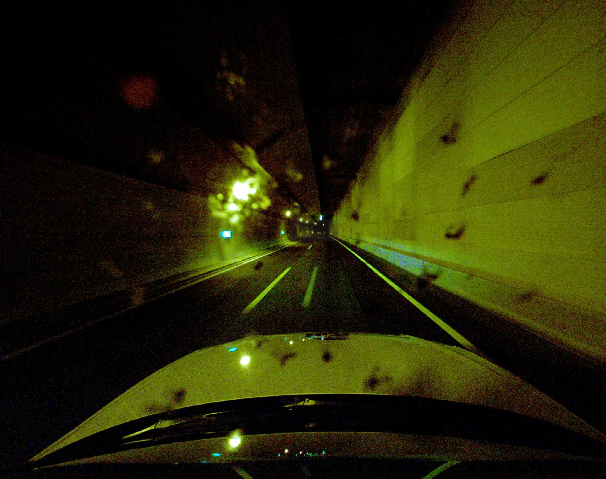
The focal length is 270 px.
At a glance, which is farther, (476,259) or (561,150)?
(476,259)

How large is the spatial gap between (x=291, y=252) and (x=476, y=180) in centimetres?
1409

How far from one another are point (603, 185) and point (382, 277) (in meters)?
5.62

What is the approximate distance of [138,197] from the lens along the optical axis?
833 centimetres

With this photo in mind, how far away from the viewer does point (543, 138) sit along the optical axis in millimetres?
4345

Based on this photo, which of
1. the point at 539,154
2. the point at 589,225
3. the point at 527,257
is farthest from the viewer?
the point at 527,257

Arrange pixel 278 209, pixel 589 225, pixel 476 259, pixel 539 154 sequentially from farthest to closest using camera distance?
pixel 278 209 > pixel 476 259 > pixel 539 154 > pixel 589 225

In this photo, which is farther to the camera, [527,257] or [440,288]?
[440,288]

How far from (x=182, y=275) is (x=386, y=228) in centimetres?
1183

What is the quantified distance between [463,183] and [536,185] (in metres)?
2.60

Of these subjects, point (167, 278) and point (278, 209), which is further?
point (278, 209)

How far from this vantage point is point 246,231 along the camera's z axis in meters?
19.4

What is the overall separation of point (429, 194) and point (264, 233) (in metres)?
17.3

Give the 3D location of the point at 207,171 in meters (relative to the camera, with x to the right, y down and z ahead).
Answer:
(-3.96, -2.80, 11.57)

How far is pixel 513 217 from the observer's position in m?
5.16

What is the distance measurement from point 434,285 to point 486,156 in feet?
11.1

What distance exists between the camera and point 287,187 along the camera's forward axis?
2460 centimetres

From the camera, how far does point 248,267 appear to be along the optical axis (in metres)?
11.7

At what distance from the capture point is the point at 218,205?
14034 mm

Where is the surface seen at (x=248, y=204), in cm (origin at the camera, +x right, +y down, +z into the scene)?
(-364, -234, 1862)

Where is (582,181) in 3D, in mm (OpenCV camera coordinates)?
(4130, -837, 3649)

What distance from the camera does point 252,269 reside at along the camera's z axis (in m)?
11.1

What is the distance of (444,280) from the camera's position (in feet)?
21.8
